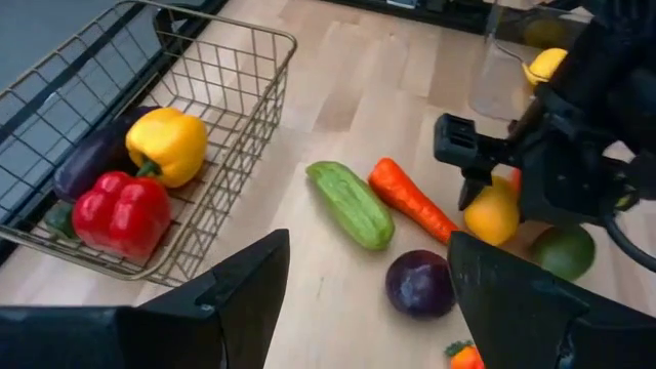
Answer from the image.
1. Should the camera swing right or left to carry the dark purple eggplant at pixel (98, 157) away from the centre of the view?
Right.
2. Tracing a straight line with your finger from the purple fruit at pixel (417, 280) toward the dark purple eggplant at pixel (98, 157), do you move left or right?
Left.
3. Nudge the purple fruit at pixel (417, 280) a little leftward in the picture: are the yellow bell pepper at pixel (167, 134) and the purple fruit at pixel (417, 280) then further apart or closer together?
Closer together.
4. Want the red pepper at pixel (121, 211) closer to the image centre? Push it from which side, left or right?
Left.
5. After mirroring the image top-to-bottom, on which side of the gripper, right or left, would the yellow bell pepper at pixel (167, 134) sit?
Left.
